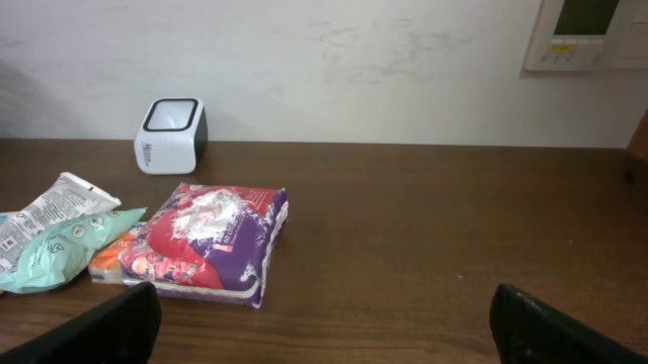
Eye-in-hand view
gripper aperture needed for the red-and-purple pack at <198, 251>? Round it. About 0.12 m
